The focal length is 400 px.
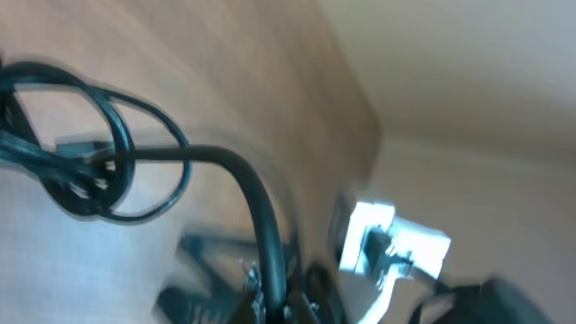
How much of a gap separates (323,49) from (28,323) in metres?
0.567

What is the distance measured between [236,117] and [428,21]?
0.335 meters

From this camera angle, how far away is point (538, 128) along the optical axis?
2.632 ft

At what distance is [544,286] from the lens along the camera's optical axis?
2.653ft

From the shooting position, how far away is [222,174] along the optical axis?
0.526 m

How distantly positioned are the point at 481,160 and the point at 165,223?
779mm

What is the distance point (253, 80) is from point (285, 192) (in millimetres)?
212

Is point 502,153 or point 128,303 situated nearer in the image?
point 128,303

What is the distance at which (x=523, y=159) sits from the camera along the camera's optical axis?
3.020 ft

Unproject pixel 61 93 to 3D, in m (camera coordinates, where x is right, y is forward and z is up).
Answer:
(-0.190, 0.328, 0.058)

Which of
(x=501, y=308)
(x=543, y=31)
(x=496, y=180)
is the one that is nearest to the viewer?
(x=501, y=308)

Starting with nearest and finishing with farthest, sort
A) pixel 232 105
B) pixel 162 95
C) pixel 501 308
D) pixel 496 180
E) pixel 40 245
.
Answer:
pixel 501 308 → pixel 40 245 → pixel 162 95 → pixel 232 105 → pixel 496 180

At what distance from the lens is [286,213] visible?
0.692 metres

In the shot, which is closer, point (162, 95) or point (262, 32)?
point (162, 95)

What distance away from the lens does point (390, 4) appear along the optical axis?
60.7 centimetres

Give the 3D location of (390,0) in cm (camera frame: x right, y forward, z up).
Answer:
(15.1, 59.9, 23.9)

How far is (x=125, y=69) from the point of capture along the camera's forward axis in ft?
1.234

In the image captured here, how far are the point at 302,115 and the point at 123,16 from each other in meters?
0.361

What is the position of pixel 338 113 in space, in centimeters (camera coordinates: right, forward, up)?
(9.8, 79.0, 9.4)

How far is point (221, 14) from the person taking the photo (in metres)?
0.470

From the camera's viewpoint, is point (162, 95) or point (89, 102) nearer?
point (89, 102)

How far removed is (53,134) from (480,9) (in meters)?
0.556

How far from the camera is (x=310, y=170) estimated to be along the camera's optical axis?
73.4 cm
